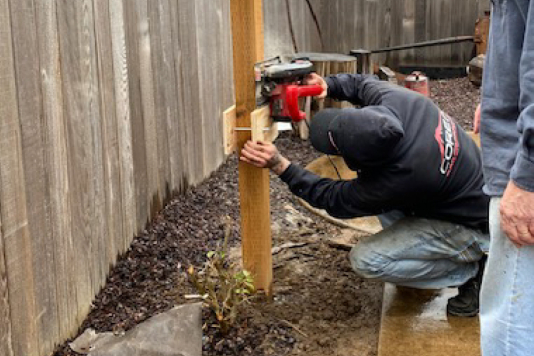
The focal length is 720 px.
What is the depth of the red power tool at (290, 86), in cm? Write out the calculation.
Opposite edges: (257, 88), (324, 88)
Physical size parallel to the image plane ~ 28.3 cm
Size in the image = 324 - 257 = 67 px
Depth = focal length * physical size / size in the image = 720 * 28.3 / 67 = 304.1 cm
